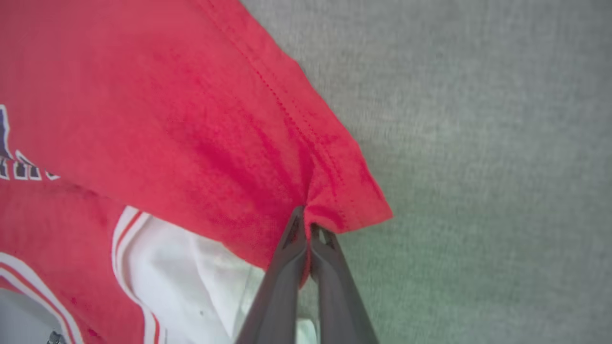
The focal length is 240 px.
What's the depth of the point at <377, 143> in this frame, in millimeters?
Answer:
Roughly 101 mm.
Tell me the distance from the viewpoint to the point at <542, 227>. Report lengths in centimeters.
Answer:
Estimated at 9.1 cm.
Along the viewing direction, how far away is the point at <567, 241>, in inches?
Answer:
I'd say 3.5 in.
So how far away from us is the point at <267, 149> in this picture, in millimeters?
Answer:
I'd say 106 mm.
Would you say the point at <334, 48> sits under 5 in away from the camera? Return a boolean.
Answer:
true
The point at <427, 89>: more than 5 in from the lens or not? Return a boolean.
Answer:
false
